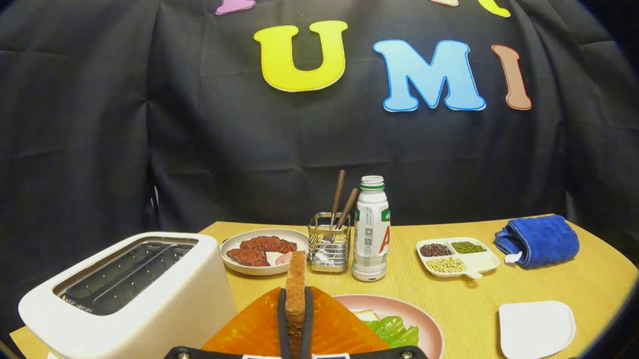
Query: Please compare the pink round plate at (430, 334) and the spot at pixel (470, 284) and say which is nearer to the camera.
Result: pink round plate at (430, 334)
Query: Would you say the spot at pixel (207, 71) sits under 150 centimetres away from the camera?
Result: Yes.
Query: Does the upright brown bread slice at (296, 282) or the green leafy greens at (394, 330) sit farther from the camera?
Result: green leafy greens
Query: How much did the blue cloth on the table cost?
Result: I can't tell its price.
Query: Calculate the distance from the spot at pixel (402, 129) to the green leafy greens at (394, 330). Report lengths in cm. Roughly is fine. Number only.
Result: 66
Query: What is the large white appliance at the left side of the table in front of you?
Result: A toaster.
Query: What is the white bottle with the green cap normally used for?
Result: It is normally used for holding a drink.
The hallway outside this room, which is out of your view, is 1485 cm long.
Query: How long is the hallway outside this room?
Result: The hallway outside this room is 1485 cm long.
